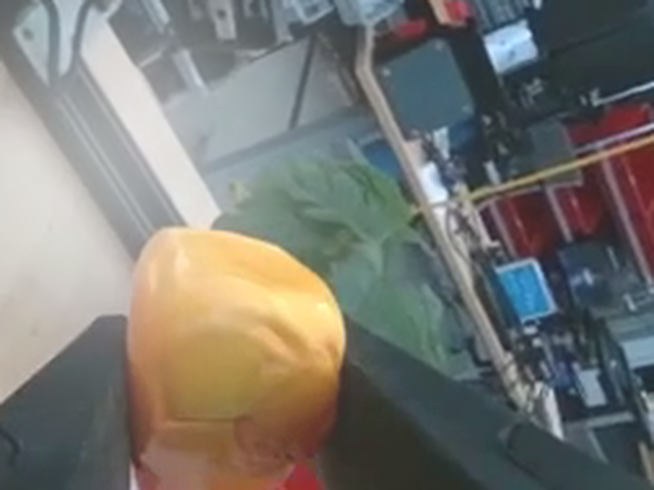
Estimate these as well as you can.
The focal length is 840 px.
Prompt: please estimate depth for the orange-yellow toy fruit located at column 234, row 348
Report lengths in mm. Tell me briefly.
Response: The orange-yellow toy fruit located at column 234, row 348 sits about 89mm away.

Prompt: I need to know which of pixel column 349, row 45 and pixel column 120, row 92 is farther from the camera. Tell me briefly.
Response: Pixel column 349, row 45 is the more distant one.

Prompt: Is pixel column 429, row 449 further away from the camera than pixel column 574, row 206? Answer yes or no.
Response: No.

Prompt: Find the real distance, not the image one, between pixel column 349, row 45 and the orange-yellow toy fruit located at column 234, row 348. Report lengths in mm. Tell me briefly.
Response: It's about 2234mm.

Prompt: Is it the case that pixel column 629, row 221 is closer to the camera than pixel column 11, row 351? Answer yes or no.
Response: No.

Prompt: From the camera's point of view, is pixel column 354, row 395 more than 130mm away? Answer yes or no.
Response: No.

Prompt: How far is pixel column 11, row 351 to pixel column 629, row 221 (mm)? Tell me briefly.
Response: Somewhere around 5625mm.

